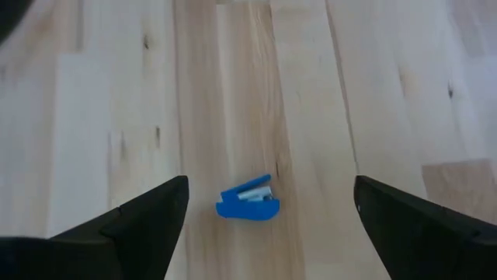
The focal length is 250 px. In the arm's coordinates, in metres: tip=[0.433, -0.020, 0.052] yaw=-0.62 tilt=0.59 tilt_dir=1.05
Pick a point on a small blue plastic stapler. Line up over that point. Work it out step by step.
Small blue plastic stapler: pixel (248, 201)
Spot straight below the gripper: (272, 191)
Error right in the picture ~ -0.015 m
Error up in the picture ~ -0.006 m
Picture right, in the arm's axes = (cos(yaw), sin(yaw)) = (cos(-0.62), sin(-0.62)) = (0.814, -0.581)
Picture up, in the arm's axes = (-sin(yaw), cos(yaw)) = (0.581, 0.814)
Move = error right * picture right + error up * picture up = -0.015 * (0.814, -0.581) + (-0.006) * (0.581, 0.814) = (-0.016, 0.004) m
Target = tip + move = (0.433, -0.020) + (-0.016, 0.004) = (0.417, -0.016) m
Distance to move = sqrt((-0.016)**2 + 0.004**2) = 0.016 m
Lined up before the move (within 0.02 m)? 0.016 < 0.02, so yes
